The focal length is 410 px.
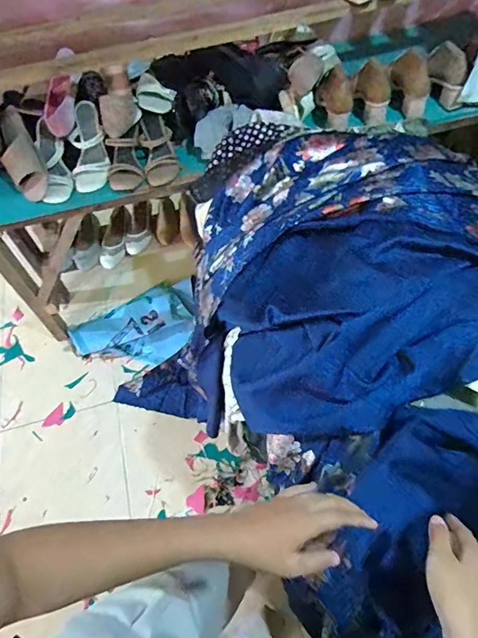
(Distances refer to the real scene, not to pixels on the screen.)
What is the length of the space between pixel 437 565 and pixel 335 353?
294mm

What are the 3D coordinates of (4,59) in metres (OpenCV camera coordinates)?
(-0.576, -0.636, 1.014)

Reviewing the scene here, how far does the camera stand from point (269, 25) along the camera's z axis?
0.91 m

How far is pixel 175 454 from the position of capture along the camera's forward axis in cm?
128.1

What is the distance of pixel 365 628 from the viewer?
24.03 inches

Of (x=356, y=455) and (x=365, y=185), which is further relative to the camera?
(x=365, y=185)

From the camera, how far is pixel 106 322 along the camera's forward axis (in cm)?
151.2

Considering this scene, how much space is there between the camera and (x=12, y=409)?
1.39 m

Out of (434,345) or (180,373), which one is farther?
(180,373)

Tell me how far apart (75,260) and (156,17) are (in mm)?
716

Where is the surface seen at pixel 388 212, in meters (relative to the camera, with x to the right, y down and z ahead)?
(0.269, -0.191, 0.744)

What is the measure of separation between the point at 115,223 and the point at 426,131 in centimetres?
94.9

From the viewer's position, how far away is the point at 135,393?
54.33 inches

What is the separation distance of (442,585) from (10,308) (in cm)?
163.8

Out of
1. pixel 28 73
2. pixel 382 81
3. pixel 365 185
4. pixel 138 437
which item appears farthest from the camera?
pixel 138 437

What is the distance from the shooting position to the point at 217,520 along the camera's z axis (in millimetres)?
396

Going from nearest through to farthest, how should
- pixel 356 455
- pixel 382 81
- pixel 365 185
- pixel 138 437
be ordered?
pixel 356 455
pixel 365 185
pixel 382 81
pixel 138 437

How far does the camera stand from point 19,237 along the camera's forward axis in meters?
1.27

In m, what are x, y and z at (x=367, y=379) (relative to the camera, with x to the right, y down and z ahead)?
(0.195, 0.091, 0.625)

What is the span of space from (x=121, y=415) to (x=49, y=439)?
9.55 inches

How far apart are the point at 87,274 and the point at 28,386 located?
0.45m

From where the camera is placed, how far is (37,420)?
136.6cm

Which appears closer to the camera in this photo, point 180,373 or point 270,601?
point 270,601
